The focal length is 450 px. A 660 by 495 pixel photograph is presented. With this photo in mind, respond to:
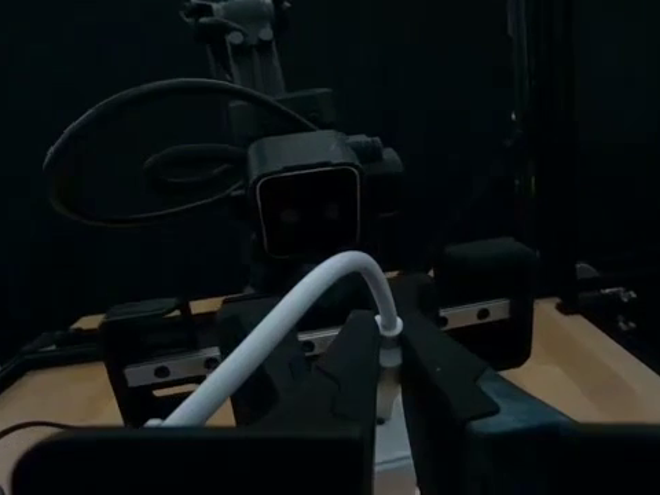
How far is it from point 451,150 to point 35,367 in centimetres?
78.8

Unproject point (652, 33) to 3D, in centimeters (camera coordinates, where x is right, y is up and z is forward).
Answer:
(46.6, 30.9, 62.7)

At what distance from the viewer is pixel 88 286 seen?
1092 millimetres

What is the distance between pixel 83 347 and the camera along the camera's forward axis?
595 millimetres

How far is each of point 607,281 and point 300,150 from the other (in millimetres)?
503

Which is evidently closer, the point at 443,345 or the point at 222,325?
the point at 443,345

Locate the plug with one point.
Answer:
(310, 297)

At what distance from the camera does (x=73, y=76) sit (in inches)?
38.93

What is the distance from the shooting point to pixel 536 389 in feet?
1.262

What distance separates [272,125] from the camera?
0.232 m

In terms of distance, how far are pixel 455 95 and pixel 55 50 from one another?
86.4 cm

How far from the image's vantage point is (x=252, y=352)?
0.078 meters

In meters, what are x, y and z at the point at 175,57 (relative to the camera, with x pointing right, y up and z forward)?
(-0.329, 0.405, 0.956)

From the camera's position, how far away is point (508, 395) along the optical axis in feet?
0.210

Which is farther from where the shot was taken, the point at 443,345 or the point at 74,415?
the point at 74,415

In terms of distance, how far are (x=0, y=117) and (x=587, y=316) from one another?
1232 millimetres

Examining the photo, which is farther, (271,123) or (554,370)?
(554,370)

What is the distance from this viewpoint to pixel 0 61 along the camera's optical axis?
100.1 cm
